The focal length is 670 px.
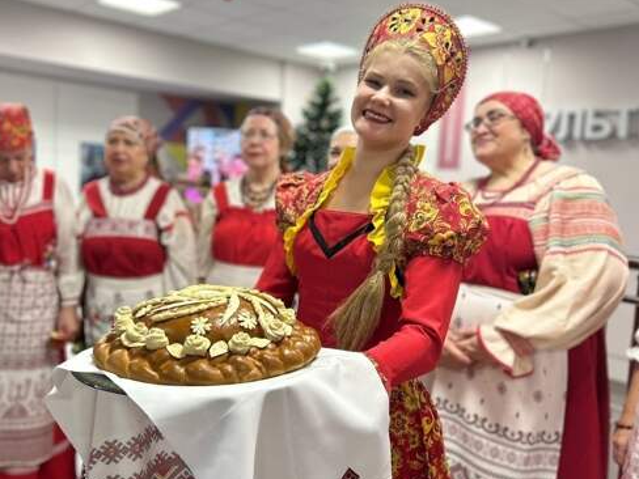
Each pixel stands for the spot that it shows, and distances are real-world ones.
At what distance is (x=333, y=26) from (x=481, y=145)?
557 cm

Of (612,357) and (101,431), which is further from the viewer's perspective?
(612,357)

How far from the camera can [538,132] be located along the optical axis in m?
2.35

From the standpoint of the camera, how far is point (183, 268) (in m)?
3.03

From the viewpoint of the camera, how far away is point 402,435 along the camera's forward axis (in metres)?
1.33

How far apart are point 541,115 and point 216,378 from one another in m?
1.79

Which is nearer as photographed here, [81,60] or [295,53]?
[81,60]

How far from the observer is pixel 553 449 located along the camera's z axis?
6.81ft

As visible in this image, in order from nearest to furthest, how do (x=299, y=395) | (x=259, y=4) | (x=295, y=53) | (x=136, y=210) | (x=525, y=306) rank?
(x=299, y=395) → (x=525, y=306) → (x=136, y=210) → (x=259, y=4) → (x=295, y=53)

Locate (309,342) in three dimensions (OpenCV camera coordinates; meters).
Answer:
(-0.02, 0.17, 1.09)

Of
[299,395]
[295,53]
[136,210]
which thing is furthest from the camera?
[295,53]

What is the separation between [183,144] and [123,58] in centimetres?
260

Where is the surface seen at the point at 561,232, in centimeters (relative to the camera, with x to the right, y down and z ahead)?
(73, -2, 206)

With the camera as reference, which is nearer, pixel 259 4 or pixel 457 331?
pixel 457 331

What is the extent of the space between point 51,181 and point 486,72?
258 inches

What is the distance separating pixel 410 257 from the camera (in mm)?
1269

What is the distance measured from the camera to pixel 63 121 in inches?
358

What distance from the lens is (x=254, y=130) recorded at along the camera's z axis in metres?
3.06

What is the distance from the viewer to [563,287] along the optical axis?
196 cm

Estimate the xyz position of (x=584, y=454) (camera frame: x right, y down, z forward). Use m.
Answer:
(0.82, 0.67, 2.11)

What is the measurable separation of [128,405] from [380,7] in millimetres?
6224

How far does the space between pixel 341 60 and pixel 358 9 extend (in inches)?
111

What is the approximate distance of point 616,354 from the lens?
22.0 ft
